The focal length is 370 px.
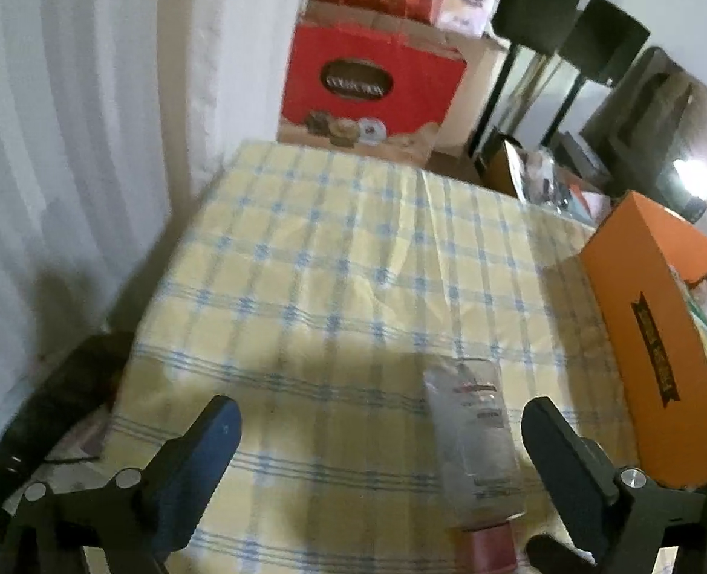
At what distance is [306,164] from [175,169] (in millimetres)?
142

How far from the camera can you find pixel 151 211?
0.368 metres

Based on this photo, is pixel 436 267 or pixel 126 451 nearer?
pixel 126 451

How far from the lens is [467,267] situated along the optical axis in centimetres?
29.0

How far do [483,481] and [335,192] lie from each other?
24.6 cm

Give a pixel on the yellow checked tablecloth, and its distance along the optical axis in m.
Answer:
[325,284], 0.251 m

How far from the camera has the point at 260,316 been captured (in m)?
0.226

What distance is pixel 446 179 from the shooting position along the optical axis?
0.359m

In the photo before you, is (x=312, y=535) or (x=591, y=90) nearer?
(x=312, y=535)

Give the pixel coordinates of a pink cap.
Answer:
(488, 550)

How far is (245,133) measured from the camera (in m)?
0.388

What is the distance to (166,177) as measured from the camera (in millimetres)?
357

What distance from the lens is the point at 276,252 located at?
259mm

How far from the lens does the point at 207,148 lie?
306mm

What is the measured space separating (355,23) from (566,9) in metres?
0.436

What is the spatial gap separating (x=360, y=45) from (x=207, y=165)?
336mm

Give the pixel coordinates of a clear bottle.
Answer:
[470,441]

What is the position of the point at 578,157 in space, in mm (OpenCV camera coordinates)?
(643, -385, 895)

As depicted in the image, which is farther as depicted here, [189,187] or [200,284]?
[189,187]

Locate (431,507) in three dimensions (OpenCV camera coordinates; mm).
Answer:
(40, 118, 171)
